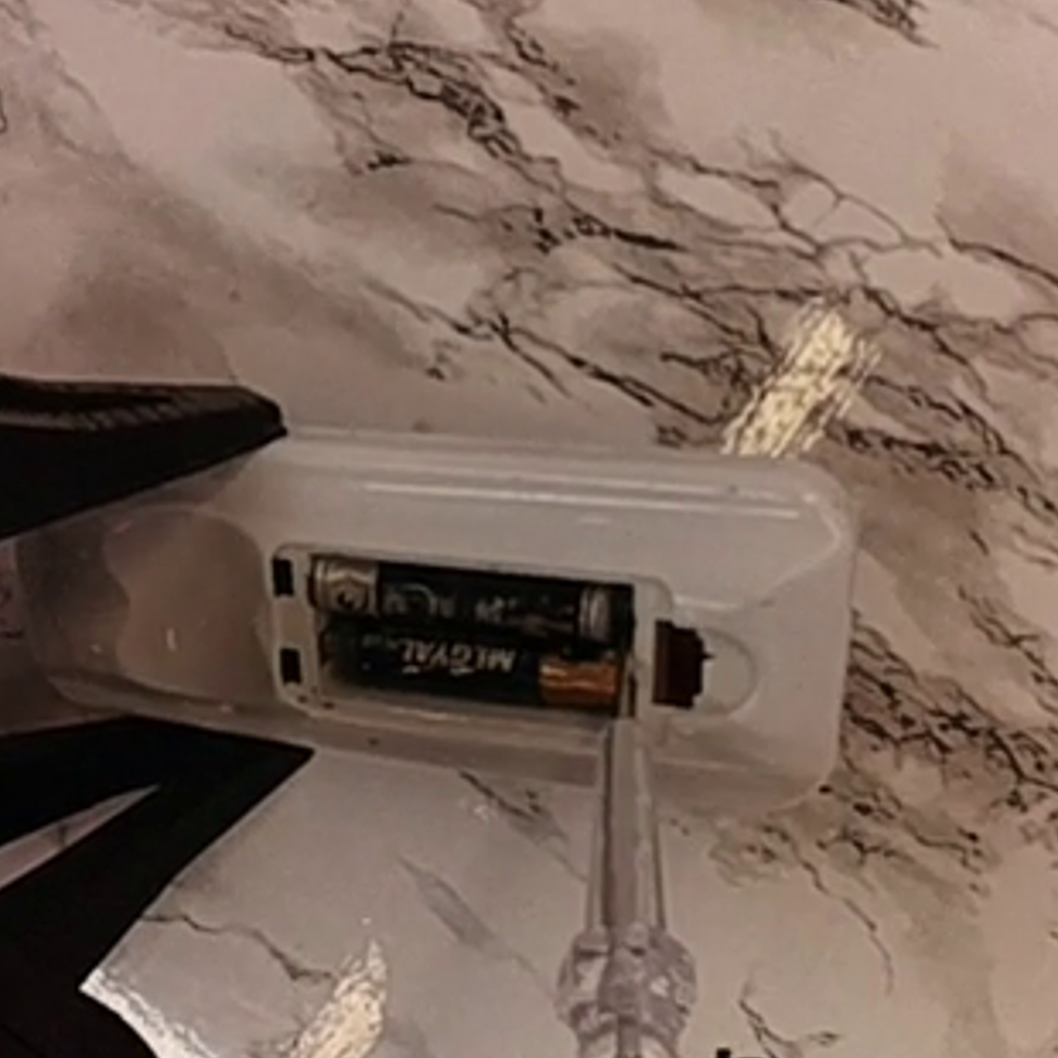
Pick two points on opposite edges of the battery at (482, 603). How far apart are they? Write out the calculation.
Physical size ≈ 4.5 cm
Endpoints: (310, 585), (629, 619)
Size in the image = sqrt((629 - 310)^2 + (619 - 585)^2) = 321 px
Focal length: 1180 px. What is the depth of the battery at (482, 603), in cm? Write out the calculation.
Depth = focal length * physical size / size in the image = 1180 * 4.5 / 321 = 16.5 cm
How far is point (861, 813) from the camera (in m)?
0.20
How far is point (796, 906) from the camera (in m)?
0.20
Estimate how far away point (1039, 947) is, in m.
0.20
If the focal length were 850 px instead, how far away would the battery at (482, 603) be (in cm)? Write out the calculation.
Depth = focal length * physical size / size in the image = 850 * 4.5 / 321 = 11.9 cm
